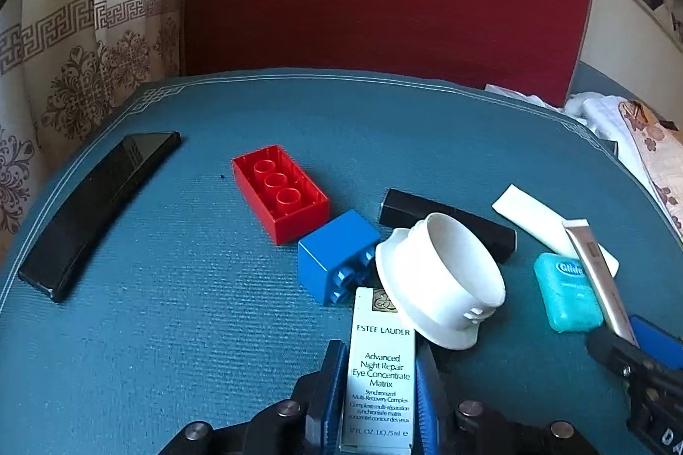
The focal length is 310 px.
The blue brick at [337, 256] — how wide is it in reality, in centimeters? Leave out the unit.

2.8

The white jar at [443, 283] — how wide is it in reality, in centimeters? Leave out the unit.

5.2

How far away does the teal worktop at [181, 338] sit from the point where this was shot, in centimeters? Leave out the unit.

11.8

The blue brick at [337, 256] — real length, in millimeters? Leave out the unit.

42

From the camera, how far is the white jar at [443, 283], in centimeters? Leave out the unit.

10.8

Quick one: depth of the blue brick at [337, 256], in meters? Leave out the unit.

0.121

